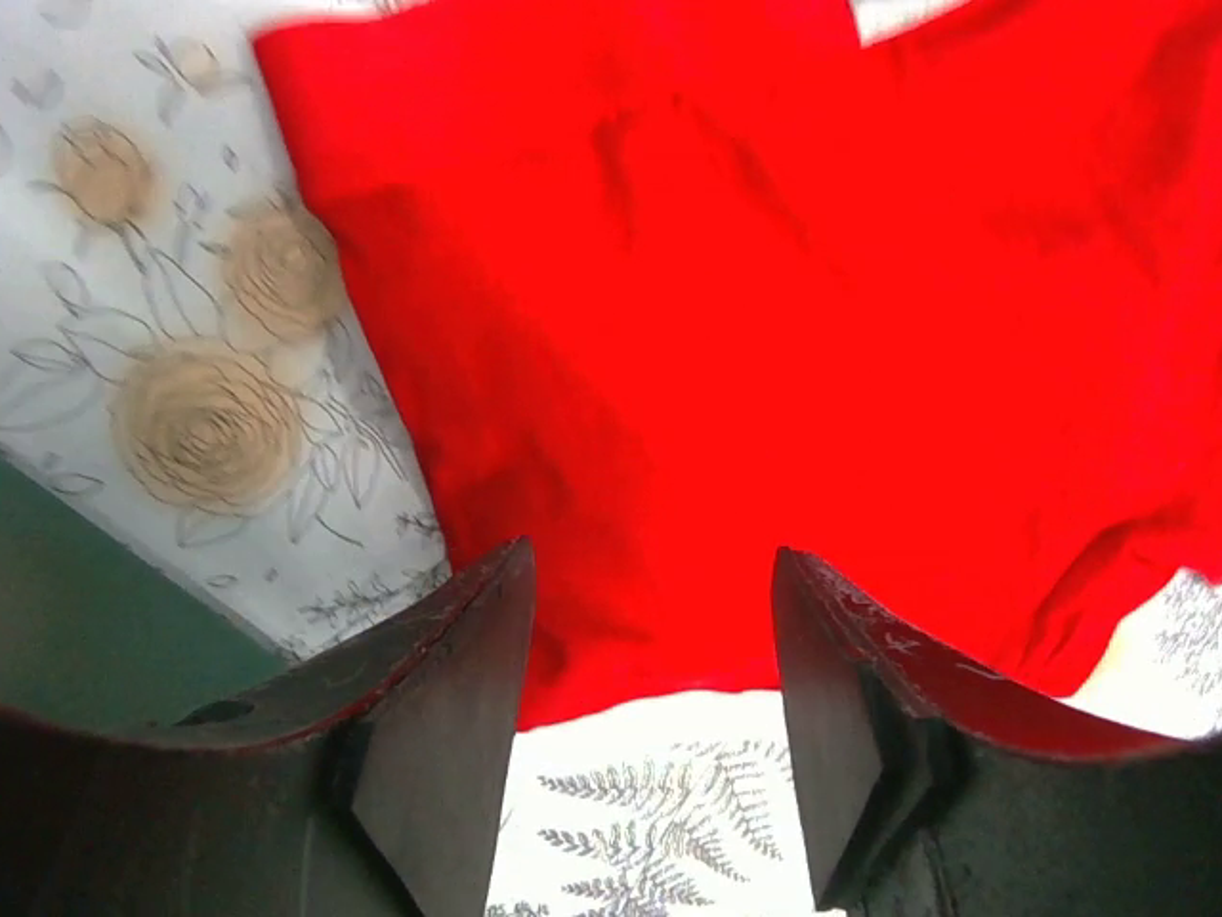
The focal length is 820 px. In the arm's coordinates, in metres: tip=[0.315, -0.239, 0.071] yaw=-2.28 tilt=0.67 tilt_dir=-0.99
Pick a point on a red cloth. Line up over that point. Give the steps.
Red cloth: at (842, 289)
Spot straight below the gripper: (606, 494)
Error right in the image ≈ 0.058 m
Error up in the image ≈ 0.049 m
Image right, in the arm's axes = (cos(yaw), sin(yaw)) = (cos(-2.28), sin(-2.28)) = (-0.651, -0.759)
Image up, in the arm's axes = (-sin(yaw), cos(yaw)) = (0.759, -0.651)
Move = error right * image right + error up * image up = 0.058 * (-0.651, -0.759) + 0.049 * (0.759, -0.651) = (-0.001, -0.076) m
Goal = tip + move = (0.315, -0.239) + (-0.001, -0.076) = (0.314, -0.315) m
Length of the move = sqrt((-0.001)^2 + (-0.076)^2) = 0.076 m
Lined up already (within 0.02 m)? 0.076 >= 0.02, so no
